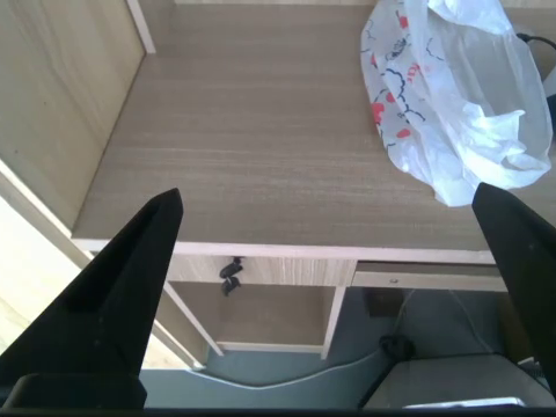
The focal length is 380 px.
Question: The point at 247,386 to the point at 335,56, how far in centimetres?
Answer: 79

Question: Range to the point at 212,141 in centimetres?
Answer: 48

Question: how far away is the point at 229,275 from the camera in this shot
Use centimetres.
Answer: 44

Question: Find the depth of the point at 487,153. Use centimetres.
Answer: 33

